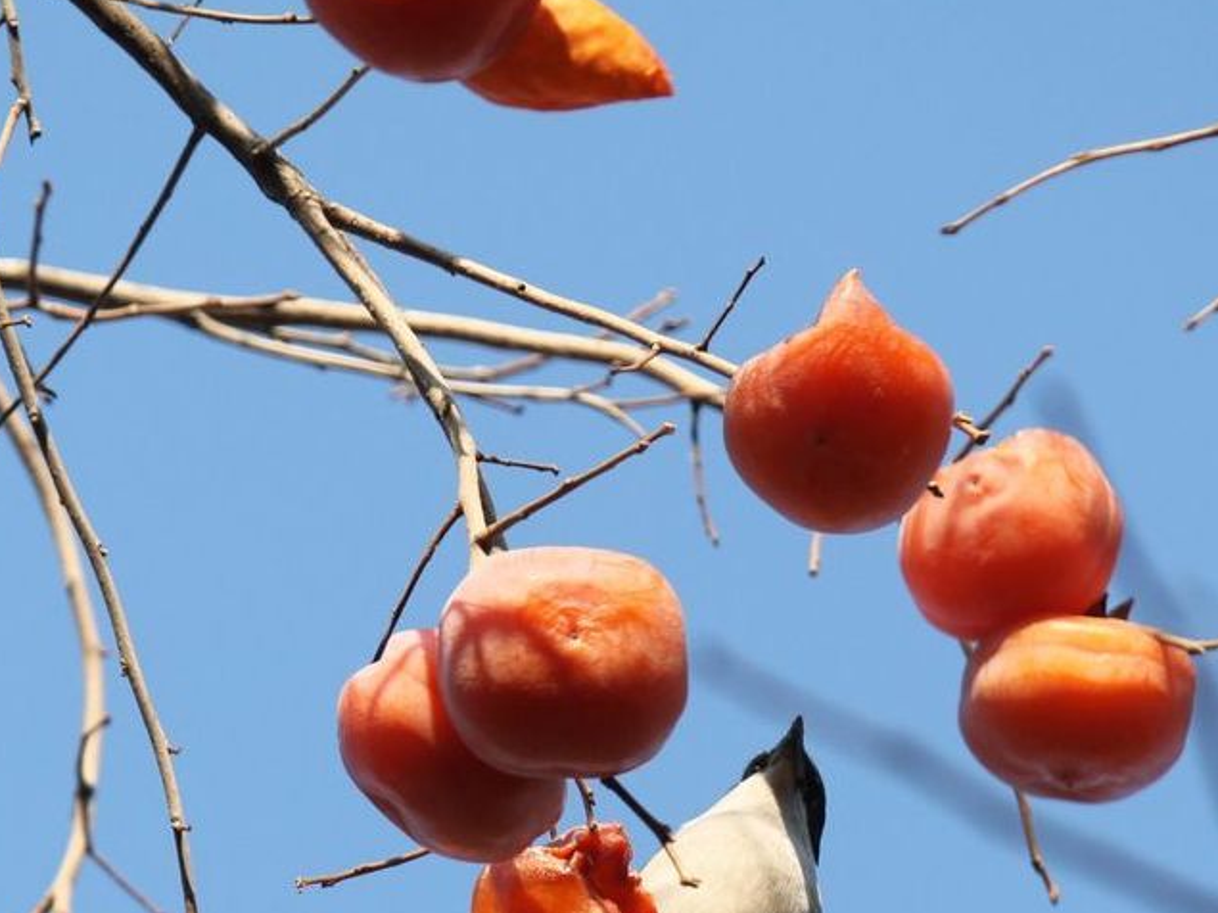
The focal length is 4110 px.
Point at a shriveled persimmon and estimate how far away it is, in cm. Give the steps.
Location: (839, 419)
Edges: (785, 516), (894, 319)
Size in the image = √((894 - 785)² + (516 - 319)²) = 225 px
Actual size ≈ 5.6 cm
Distance = focal length · actual size / size in the image = 4110 · 5.6 / 225 = 102.3 cm
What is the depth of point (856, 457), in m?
1.018
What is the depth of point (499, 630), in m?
0.933
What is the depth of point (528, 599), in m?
0.936
